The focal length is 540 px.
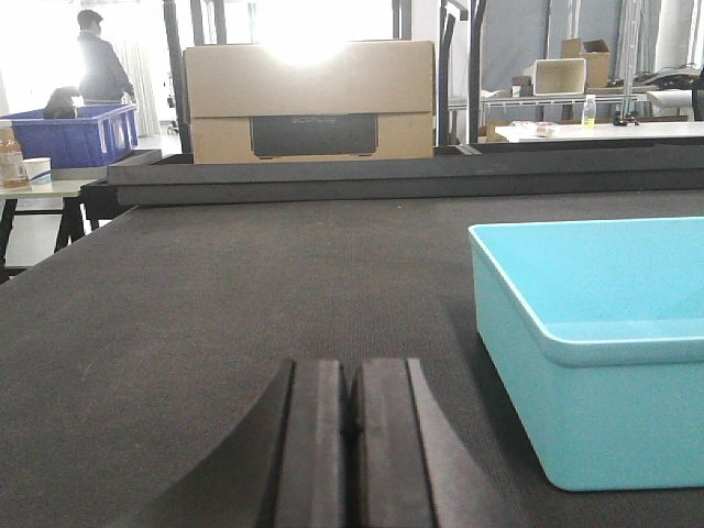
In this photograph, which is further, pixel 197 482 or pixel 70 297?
pixel 70 297

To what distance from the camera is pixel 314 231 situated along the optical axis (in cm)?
85.3

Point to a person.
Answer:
[100, 66]

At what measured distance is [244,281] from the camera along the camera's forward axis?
0.66m

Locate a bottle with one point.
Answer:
(591, 110)

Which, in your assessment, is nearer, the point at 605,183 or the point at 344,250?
the point at 344,250

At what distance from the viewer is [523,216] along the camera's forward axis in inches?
35.35

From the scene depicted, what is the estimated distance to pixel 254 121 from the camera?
103.5 centimetres

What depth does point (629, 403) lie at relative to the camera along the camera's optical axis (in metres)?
0.29

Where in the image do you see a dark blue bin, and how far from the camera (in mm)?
(76, 134), 1584 mm

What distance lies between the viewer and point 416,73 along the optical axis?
1.01m

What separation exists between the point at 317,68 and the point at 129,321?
628 mm

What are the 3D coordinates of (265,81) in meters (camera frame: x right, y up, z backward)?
(-0.137, 0.295, -1.017)

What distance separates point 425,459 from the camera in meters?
0.08

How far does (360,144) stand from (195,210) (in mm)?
336

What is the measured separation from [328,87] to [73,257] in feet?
1.74

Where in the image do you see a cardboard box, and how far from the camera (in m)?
[309,101], 1.026 m

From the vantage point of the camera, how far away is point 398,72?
1.01 metres

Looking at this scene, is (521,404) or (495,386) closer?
(521,404)

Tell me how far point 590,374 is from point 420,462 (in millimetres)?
243

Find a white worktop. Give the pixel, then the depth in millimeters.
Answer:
(594, 131), 2393 millimeters

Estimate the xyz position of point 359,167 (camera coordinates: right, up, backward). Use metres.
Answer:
(0.038, 0.137, -1.029)
